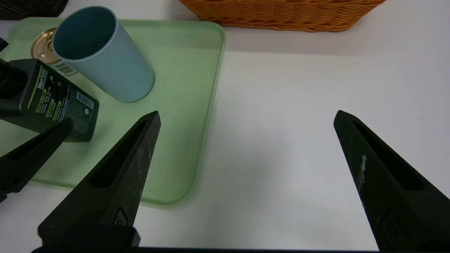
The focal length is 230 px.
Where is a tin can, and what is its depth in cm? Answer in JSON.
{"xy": [43, 53], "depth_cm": 32.9}
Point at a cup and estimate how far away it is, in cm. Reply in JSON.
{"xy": [114, 63], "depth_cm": 24.3}
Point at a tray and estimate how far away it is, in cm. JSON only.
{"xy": [180, 45], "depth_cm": 34.6}
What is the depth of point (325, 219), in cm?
24.1
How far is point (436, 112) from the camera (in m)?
0.26
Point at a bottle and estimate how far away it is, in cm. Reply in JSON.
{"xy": [43, 99], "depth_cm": 23.6}
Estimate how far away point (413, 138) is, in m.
0.26
